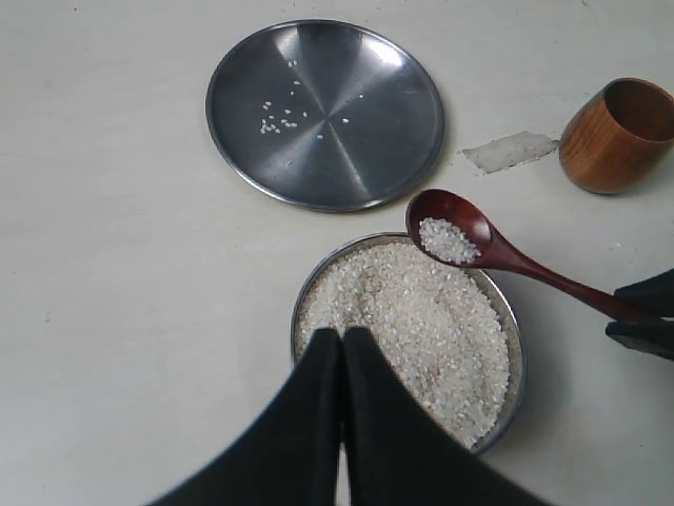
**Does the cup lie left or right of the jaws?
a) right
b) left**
a

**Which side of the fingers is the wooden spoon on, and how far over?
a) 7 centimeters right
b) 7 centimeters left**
a

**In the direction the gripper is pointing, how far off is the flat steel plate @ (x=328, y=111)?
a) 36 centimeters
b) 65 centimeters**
a

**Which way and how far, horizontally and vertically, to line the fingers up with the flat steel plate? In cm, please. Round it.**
1 centimeter left, 1 centimeter up

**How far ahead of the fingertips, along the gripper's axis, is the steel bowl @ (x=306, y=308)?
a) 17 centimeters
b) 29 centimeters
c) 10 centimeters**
a

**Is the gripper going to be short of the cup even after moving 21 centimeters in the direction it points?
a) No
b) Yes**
b

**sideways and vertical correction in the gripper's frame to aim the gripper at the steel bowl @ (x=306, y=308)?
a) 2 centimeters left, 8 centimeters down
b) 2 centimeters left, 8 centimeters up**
a

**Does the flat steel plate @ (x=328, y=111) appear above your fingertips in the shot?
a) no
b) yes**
b

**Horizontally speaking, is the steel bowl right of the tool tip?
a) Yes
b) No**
b

